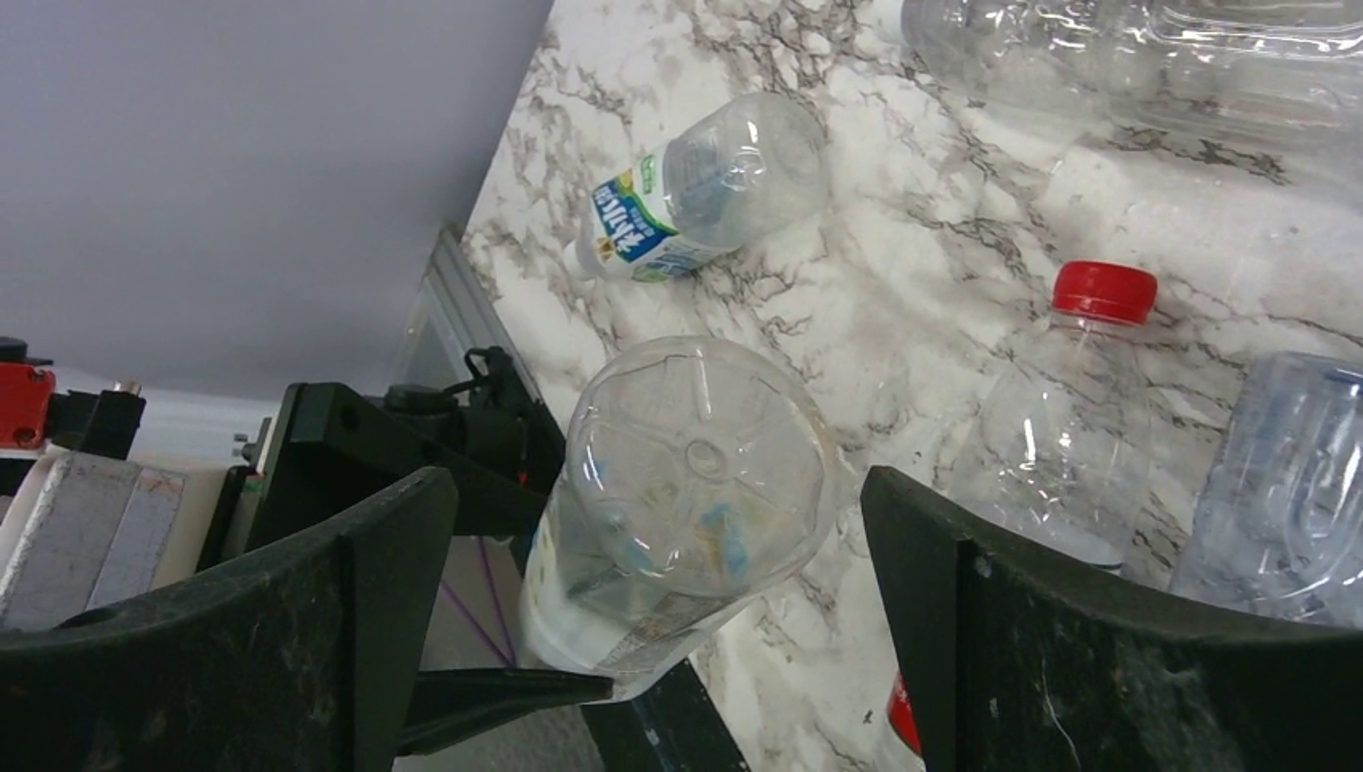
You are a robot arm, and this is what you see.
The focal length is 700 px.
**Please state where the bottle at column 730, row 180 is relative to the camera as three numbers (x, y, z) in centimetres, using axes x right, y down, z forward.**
(2.3, -10.8, 36.0)

